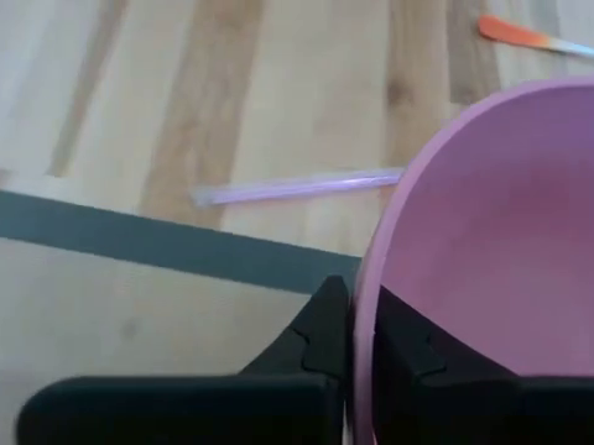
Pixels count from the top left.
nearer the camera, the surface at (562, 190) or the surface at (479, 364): The surface at (479, 364)
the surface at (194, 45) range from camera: 0.25 m
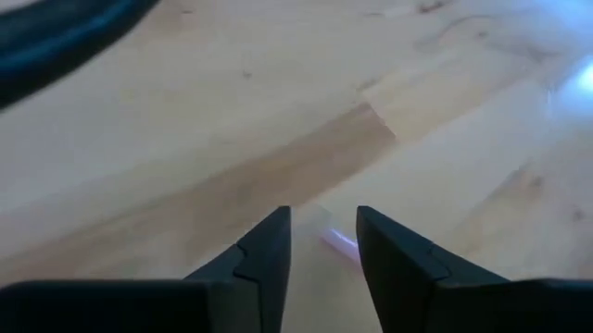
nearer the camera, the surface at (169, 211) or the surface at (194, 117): The surface at (169, 211)
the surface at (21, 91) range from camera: 0.12 m
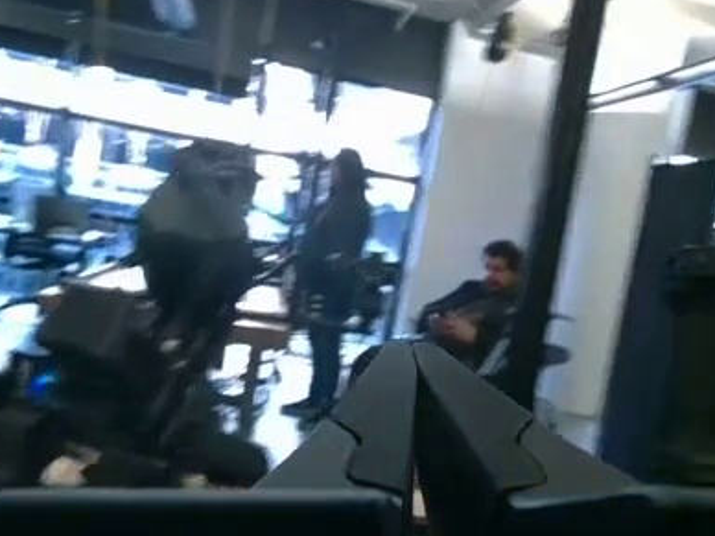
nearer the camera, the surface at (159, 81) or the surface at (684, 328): The surface at (684, 328)
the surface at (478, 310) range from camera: 3.05 m
